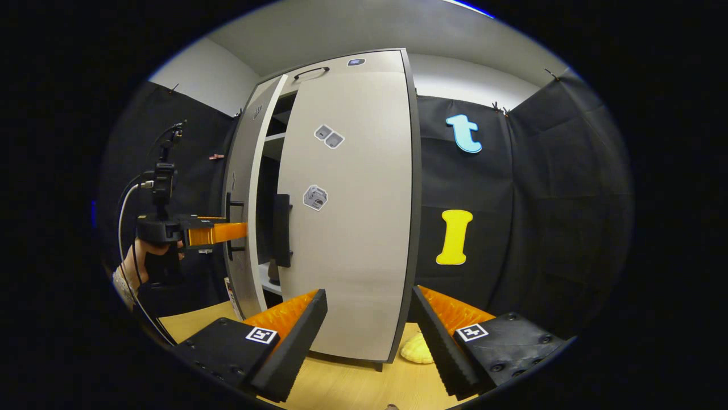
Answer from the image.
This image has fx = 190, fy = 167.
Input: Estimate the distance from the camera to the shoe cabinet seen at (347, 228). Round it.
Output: 12 inches
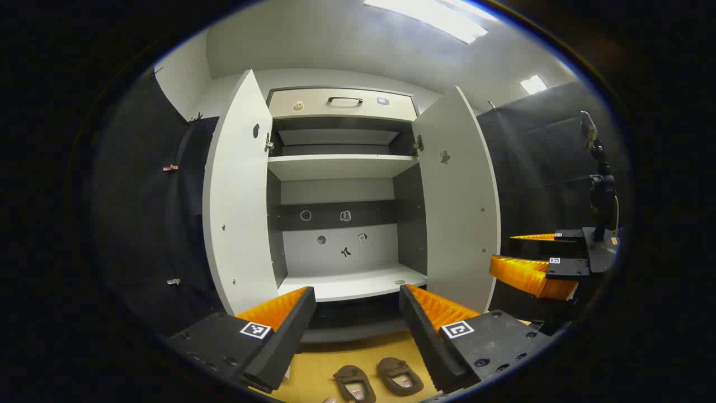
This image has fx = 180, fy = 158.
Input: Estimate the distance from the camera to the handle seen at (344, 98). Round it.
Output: 20 inches
